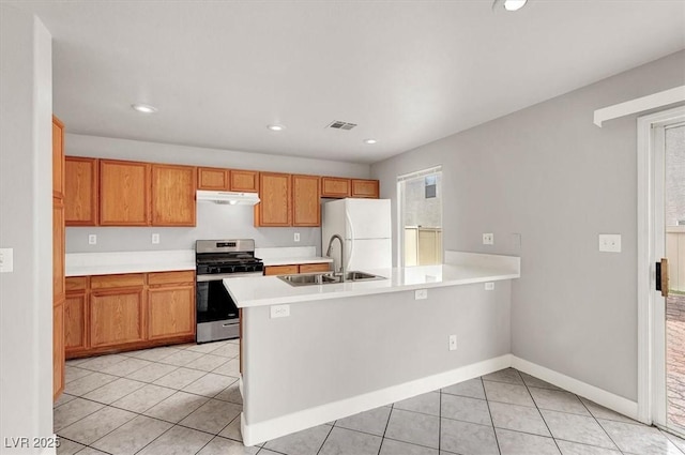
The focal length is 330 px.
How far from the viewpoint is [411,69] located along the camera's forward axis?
7.38 feet

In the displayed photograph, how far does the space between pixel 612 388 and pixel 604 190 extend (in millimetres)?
1421

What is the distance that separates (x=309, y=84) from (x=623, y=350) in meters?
2.95

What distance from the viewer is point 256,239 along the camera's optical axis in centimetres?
466

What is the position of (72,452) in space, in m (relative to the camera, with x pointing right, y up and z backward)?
(-1.58, -1.32, -1.91)

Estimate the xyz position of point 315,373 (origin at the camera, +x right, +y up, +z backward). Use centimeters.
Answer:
(-18, -97, -217)

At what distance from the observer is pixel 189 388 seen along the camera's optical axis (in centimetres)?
269

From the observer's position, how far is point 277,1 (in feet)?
5.13

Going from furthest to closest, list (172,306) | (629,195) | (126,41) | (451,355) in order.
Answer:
(172,306) → (451,355) → (629,195) → (126,41)

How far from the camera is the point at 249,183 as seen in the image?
436cm

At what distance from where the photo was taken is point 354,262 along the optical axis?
4.40m

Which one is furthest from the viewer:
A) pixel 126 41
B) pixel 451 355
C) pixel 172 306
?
pixel 172 306

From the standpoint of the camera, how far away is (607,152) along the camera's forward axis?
2363 millimetres

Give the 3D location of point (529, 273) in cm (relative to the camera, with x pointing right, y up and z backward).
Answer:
(168, -41, -293)

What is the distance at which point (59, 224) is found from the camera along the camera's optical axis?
89.3 inches

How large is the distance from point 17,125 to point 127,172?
2.29m

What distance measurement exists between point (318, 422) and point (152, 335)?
239 centimetres

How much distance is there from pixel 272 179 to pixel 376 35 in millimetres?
2929

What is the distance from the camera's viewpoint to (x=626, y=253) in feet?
7.44

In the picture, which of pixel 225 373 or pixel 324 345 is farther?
pixel 225 373

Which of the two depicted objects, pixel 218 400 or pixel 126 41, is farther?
pixel 218 400

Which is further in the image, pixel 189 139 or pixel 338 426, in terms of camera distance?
pixel 189 139

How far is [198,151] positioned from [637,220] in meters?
4.52
